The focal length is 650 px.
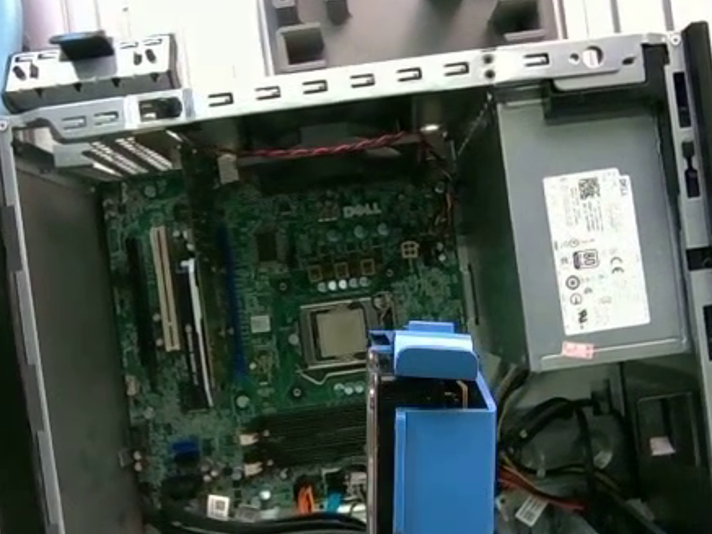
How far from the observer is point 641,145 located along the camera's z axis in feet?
1.03

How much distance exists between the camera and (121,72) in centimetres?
34.9

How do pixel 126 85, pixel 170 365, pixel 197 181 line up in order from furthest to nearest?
pixel 170 365 → pixel 197 181 → pixel 126 85

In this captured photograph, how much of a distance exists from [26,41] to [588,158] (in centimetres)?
38.6

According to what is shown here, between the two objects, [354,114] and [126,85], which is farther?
[126,85]

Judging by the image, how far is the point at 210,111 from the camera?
304 millimetres

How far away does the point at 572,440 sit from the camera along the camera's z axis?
0.45m

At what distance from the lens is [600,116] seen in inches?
12.38

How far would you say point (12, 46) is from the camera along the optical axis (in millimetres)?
450

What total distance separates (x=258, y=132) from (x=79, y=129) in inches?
3.22

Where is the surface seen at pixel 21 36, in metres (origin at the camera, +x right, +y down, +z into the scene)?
(-0.228, -0.157, 0.455)

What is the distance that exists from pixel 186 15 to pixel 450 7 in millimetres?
192

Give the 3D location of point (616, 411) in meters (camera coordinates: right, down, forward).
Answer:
(0.188, 0.104, 0.450)

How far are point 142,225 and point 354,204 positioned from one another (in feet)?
0.49

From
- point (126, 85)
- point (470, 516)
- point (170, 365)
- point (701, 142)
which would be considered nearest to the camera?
point (470, 516)

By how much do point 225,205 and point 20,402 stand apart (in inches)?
7.95

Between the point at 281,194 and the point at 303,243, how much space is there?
0.157 feet

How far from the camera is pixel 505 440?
0.43 meters

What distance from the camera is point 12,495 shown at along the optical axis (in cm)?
29.6

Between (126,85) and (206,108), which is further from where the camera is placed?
(126,85)

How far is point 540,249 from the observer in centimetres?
31.1

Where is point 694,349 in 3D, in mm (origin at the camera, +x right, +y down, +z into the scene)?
(164, 40, 303)

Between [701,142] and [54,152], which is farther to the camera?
[54,152]
